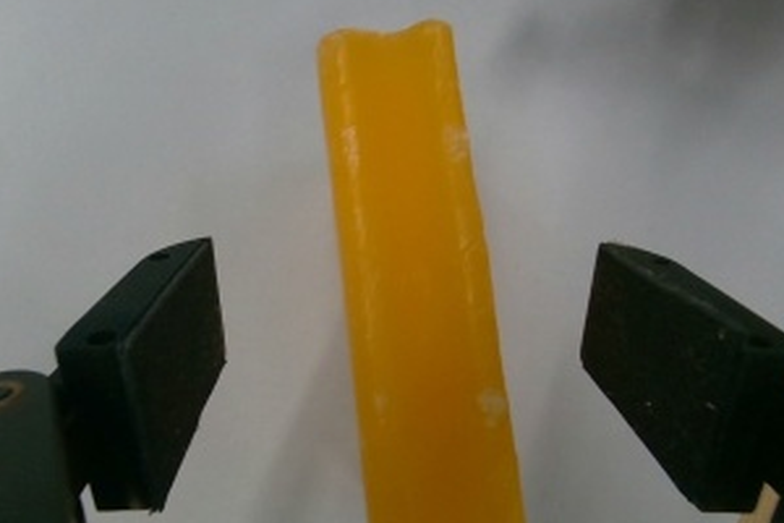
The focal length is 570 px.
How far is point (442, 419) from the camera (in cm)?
10.5
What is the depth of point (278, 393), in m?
0.170
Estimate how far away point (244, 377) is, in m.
0.171
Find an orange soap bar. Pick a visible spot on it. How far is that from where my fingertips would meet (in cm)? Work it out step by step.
Where the fingertips would meet: at (391, 268), depth ≈ 10.8 cm
Orange soap bar: at (440, 472), depth ≈ 10.3 cm
Forward = object depth - fingertip depth = 10.3 - 10.8 = -0.5 cm
Right of the fingertips ≈ 0.9 cm
Down from the fingertips ≈ 3.7 cm
Straight-line distance = sqrt(forward^2 + right^2 + down^2) = sqrt((-0.5)^2 + 0.9^2 + 3.7^2) = 3.8 cm
